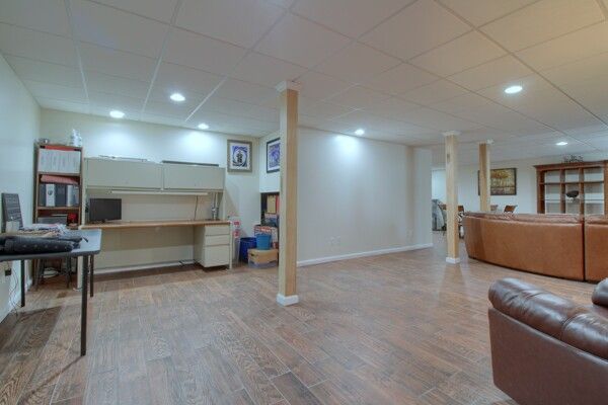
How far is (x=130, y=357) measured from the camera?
2.13 meters

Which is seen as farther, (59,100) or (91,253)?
(59,100)

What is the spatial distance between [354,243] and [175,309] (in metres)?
3.57

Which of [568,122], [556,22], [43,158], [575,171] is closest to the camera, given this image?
[556,22]

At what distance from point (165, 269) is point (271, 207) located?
2.04 meters

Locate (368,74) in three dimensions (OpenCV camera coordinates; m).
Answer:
(0.65, -1.29, 3.00)

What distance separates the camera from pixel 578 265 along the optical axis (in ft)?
13.6

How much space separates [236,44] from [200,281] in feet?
10.1

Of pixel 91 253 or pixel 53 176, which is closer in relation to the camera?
pixel 91 253

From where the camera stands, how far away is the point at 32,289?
3.65 m

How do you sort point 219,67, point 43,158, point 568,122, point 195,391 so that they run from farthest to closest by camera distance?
point 568,122 → point 43,158 → point 219,67 → point 195,391

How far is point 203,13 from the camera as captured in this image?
2051mm

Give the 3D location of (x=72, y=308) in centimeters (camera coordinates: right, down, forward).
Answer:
(-240, 110, 308)

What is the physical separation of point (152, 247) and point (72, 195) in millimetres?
1380

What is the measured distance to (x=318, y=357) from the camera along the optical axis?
7.03 ft

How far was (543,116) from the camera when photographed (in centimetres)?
450

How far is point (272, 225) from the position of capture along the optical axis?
546 cm

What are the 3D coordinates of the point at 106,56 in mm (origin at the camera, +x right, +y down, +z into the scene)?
(-1751, -1301, 2639)

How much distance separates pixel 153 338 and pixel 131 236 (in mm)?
2816

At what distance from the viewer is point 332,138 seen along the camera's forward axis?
550 cm

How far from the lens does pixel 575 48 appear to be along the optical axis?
248 centimetres

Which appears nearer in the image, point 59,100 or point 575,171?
point 59,100

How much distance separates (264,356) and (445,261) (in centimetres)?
434
